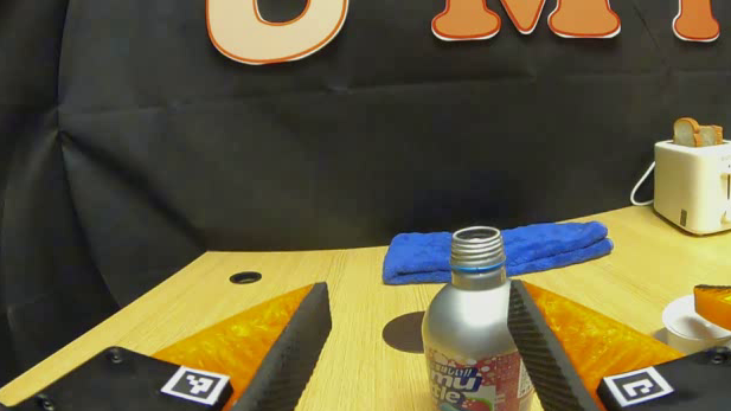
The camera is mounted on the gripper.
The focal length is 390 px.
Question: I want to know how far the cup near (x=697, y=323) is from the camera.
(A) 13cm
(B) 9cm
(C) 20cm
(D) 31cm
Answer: C

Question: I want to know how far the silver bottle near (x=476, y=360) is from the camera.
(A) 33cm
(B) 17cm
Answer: B

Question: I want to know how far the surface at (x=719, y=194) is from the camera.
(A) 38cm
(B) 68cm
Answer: A

